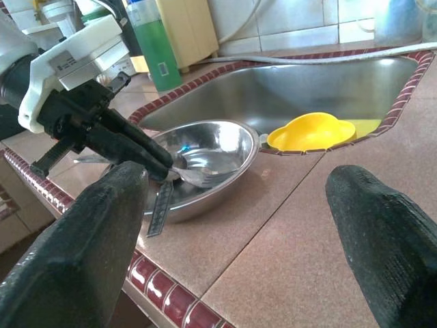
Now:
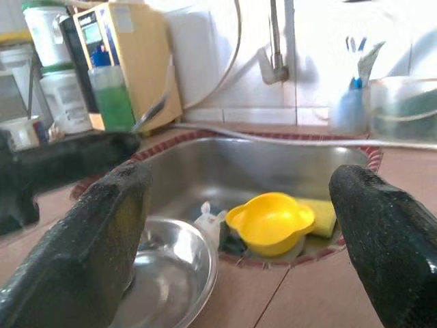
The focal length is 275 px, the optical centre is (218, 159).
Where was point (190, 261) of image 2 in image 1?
[234, 149]
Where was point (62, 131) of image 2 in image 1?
[108, 77]
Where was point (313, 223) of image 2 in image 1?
[353, 136]
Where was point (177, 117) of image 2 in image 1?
[214, 52]
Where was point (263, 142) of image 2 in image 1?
[303, 64]
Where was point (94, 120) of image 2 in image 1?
[137, 63]
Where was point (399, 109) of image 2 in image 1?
out of view
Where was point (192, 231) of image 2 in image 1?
[235, 126]
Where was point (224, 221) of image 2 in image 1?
[266, 143]
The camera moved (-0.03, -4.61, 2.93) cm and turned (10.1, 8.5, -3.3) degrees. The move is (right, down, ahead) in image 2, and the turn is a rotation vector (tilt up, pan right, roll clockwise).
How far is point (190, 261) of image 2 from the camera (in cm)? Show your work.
In image 1: (234, 149)
Lens distortion: small
Corrected for the turn = (234, 149) rotated by (-10.1, -8.5, 3.3) degrees = (192, 198)
Parallax in y = 198 - 261 = -63 px
Pixels from centre = 198 - 159 = 39 px
Depth = (focal length * move down - pixels from centre * move ahead) / parallax = (275 * (-4.61) - 39 * 2.93) / (-63) = (-1267.75 - 114.27) / (-63) = -1382.02 / (-63) = 21.9 cm
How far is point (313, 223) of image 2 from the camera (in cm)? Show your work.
In image 1: (353, 136)
Lens distortion: small
Corrected for the turn = (353, 136) rotated by (-10.1, -8.5, 3.3) degrees = (305, 191)
Parallax in y = 191 - 223 = -32 px
Pixels from centre = 191 - 159 = 32 px
Depth = (focal length * move down - pixels from centre * move ahead) / parallax = (275 * (-4.61) - 32 * 2.93) / (-32) = (-1267.75 - 93.76) / (-32) = -1361.51 / (-32) = 42.5 cm
